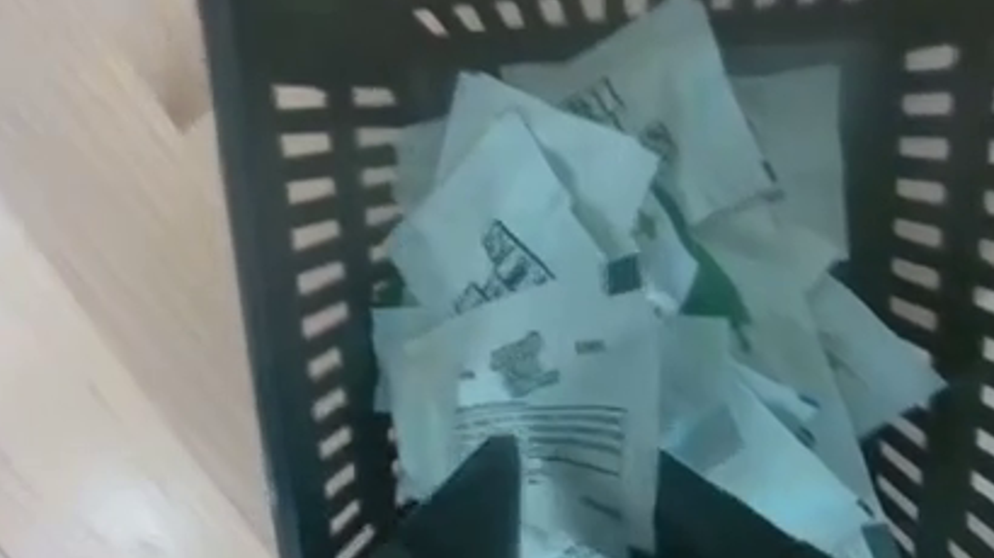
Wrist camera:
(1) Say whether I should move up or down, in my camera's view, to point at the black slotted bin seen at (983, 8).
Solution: up
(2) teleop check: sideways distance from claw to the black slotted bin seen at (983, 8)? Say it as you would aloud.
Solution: six centimetres to the right
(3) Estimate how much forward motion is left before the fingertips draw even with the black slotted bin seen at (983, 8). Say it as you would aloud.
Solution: two centimetres
